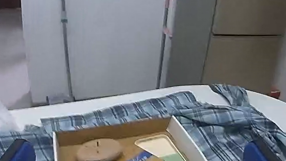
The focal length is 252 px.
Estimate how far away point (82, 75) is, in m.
1.61
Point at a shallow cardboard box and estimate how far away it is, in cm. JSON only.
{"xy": [191, 145], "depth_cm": 44.1}
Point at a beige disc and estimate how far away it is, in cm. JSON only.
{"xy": [99, 152], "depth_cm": 39.9}
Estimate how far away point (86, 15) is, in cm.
143.7
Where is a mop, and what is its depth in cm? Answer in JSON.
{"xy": [64, 9], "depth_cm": 136.3}
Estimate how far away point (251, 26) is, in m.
1.21
